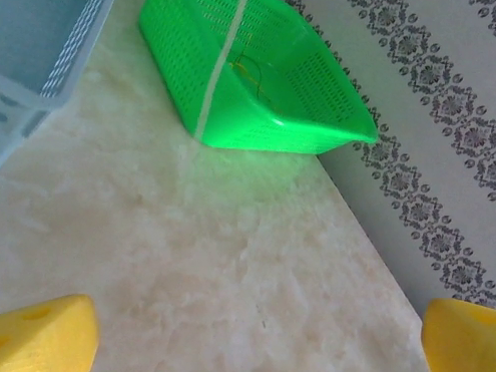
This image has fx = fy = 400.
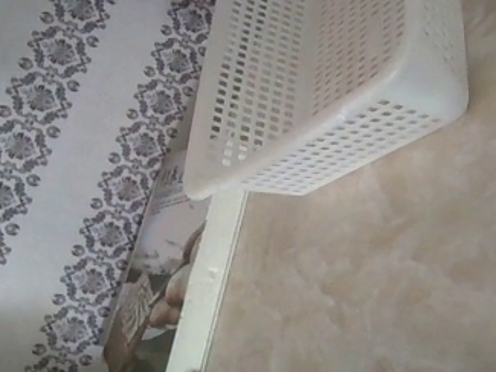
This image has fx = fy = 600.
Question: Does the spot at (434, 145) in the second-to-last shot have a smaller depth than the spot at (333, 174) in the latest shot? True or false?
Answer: false

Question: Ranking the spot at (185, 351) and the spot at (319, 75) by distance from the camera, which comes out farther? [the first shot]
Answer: the spot at (319, 75)

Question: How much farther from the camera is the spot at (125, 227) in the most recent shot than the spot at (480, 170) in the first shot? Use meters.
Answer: 0.174 m

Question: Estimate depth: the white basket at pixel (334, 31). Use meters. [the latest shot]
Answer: 0.607 m

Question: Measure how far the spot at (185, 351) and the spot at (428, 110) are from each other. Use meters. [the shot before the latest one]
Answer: 0.527 m

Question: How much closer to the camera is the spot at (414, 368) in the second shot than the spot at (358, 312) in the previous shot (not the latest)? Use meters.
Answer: 0.101 m

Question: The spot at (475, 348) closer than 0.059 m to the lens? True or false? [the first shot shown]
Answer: false

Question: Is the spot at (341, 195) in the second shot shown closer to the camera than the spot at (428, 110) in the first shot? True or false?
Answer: true

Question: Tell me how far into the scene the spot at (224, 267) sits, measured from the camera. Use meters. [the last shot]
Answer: 0.614 m

